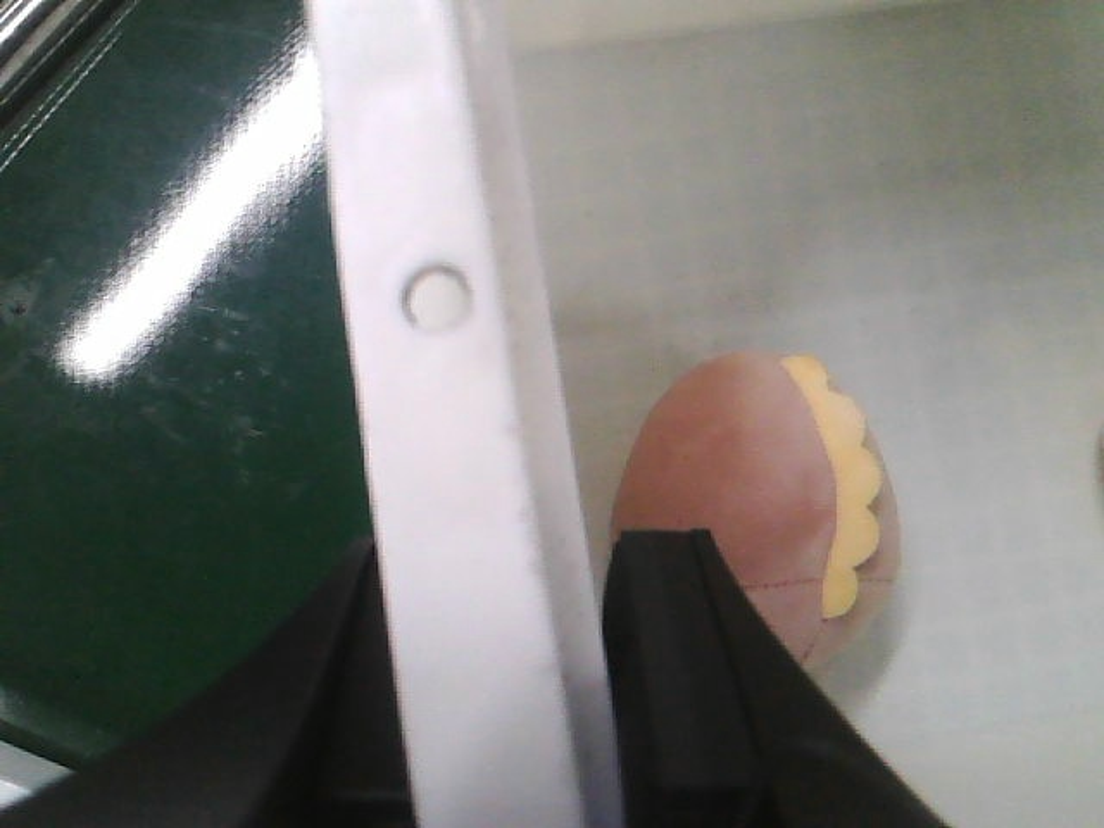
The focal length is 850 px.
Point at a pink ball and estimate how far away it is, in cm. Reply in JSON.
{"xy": [752, 452], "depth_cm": 22.2}
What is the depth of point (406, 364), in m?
0.07
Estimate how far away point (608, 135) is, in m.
0.30
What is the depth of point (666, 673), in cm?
7.8
